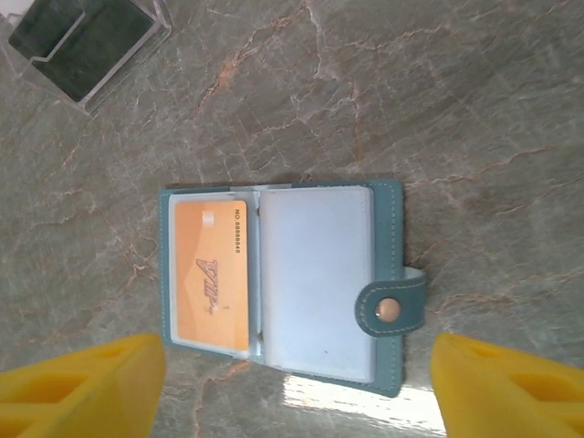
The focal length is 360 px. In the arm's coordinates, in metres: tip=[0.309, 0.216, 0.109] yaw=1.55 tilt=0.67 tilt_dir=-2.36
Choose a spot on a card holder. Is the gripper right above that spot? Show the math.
Card holder: at (315, 275)
Going straight down, the gripper lands at: (360, 307)
Error right in the picture ≈ -0.036 m
Error up in the picture ≈ 0.005 m
Picture right, in the arm's axes = (cos(yaw), sin(yaw)) = (cos(1.55), sin(1.55)) = (0.021, 1.000)
Picture up, in the arm's axes = (-sin(yaw), cos(yaw)) = (-1.000, 0.021)
Move = error right × picture right + error up × picture up = -0.036 × (0.021, 1.000) + 0.005 × (-1.000, 0.021) = (-0.006, -0.036) m
Target = tip + move = (0.309, 0.216) + (-0.006, -0.036) = (0.303, 0.180) m
Length of the move = √((-0.006)² + (-0.036)²) = 0.036 m
Lined up (within 0.02 m)? 0.036 ≥ 0.02, so no
